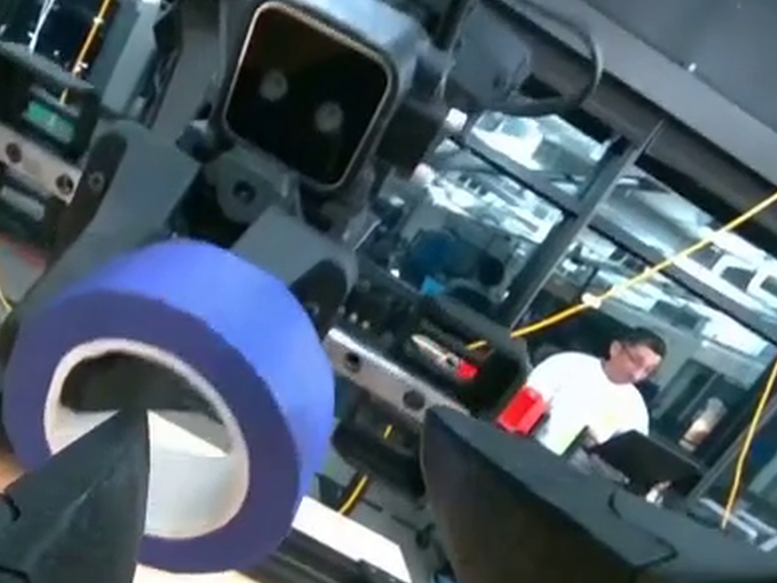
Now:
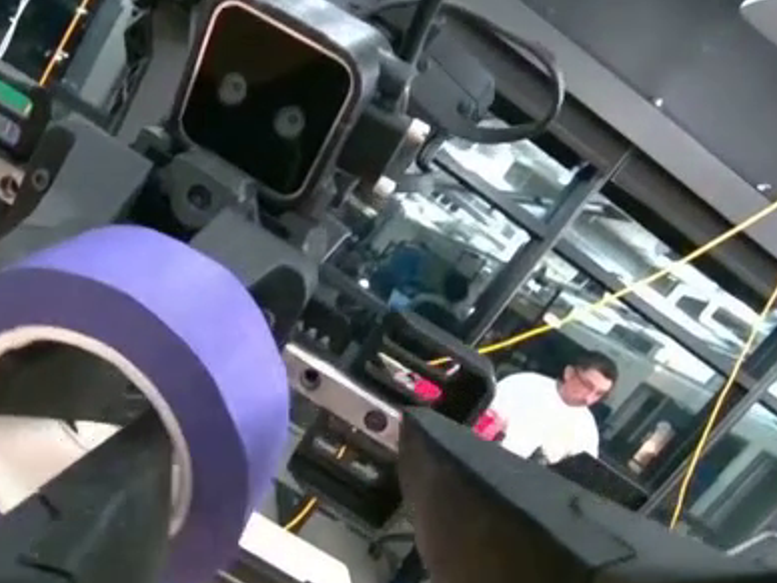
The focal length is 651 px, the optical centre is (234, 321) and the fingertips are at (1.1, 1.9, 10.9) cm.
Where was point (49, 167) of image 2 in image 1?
[104, 170]
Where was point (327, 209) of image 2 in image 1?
[367, 196]
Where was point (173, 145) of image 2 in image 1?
[217, 140]
